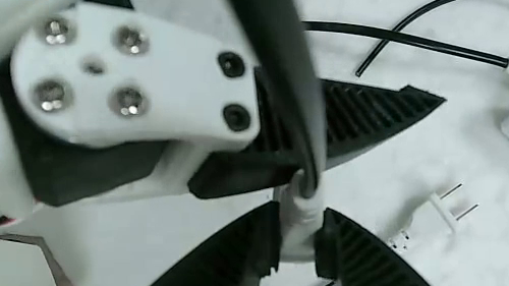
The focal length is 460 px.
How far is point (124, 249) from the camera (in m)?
0.241
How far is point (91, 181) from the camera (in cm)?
8.2
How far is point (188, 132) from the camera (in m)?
0.076
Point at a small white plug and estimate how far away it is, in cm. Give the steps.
Pixel: (433, 222)
Opposite edges: (418, 207), (446, 235)
Size in pixels = √((446 - 418)² + (235 - 207)²) = 40 px
Actual size ≈ 1.9 cm
Distance from the camera = focal length × actual size / size in pixels = 460 × 1.9 / 40 = 21.9 cm
